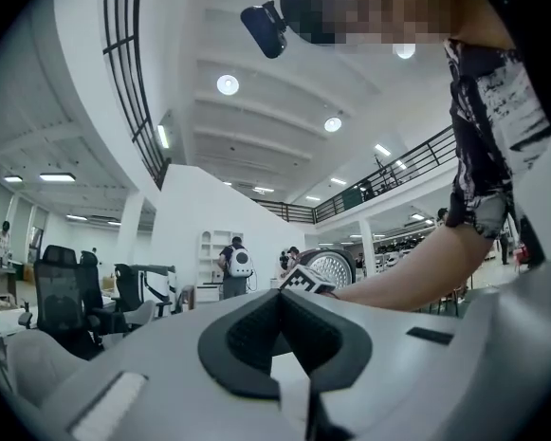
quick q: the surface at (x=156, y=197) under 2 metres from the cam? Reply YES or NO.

NO.

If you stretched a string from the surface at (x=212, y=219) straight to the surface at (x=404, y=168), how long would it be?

Roughly 5.71 metres.

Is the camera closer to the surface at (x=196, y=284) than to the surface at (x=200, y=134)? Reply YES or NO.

YES.

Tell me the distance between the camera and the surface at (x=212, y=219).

The camera is 3.24 metres from the surface at (x=212, y=219).

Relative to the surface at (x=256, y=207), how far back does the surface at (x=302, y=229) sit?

The surface at (x=302, y=229) is 1.96 metres farther back.

